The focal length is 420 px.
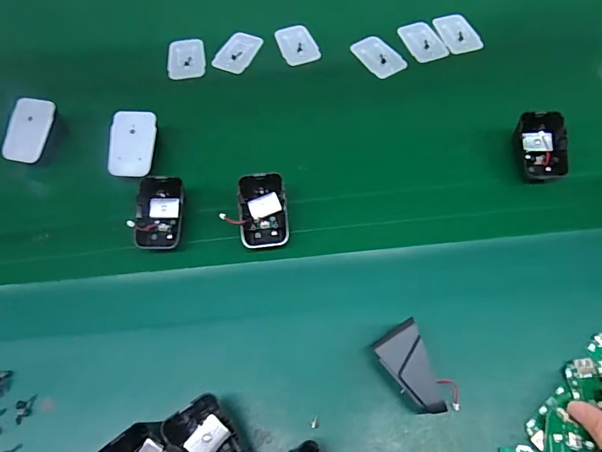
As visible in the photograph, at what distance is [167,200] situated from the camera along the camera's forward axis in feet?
1.34

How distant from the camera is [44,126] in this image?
450 millimetres

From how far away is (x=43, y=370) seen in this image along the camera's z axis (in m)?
0.35

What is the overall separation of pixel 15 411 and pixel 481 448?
36.4 centimetres

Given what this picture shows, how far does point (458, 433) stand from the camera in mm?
316

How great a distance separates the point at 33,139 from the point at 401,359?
43.2 cm

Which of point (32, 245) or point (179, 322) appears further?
point (32, 245)

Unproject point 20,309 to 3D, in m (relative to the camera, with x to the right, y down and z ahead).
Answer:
(-0.248, 0.074, 0.371)

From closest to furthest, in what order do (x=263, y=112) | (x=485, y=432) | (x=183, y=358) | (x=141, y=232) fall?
(x=485, y=432) → (x=183, y=358) → (x=141, y=232) → (x=263, y=112)

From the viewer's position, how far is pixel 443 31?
0.54 metres

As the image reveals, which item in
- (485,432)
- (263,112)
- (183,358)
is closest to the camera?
(485,432)

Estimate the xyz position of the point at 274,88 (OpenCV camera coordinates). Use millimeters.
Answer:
(-33, -170, 520)

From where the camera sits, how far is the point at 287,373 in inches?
13.92

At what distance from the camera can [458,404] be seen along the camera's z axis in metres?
0.32

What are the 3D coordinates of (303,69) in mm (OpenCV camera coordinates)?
(3, -198, 529)

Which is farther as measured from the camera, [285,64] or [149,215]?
[285,64]

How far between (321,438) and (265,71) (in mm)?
415

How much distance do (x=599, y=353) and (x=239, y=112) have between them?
16.96 inches

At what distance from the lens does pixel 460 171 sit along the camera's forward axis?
0.53 m

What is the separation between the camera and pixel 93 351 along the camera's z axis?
1.161ft

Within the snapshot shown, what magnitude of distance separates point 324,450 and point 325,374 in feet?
0.18

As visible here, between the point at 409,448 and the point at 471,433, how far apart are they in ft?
0.16

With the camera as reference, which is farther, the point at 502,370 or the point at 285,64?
the point at 285,64
